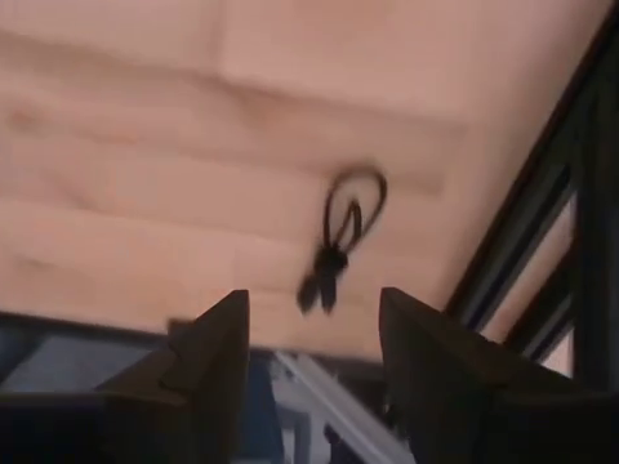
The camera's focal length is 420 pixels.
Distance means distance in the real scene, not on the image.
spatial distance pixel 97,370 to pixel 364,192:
26 centimeters.
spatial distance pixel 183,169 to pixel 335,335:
16 centimeters.
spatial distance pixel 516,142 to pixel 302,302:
16 centimeters.
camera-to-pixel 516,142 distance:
22 centimeters.
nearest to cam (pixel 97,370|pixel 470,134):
Pixel 470,134.
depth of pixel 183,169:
23 centimeters.
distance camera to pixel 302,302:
29 centimeters.
